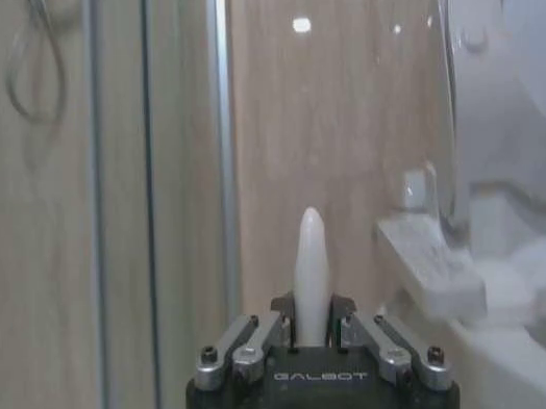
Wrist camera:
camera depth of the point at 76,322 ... 897mm.
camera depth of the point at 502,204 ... 465mm.
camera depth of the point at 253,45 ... 864mm.
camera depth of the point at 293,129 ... 843mm.
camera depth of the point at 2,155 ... 935mm.
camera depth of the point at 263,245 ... 843mm.
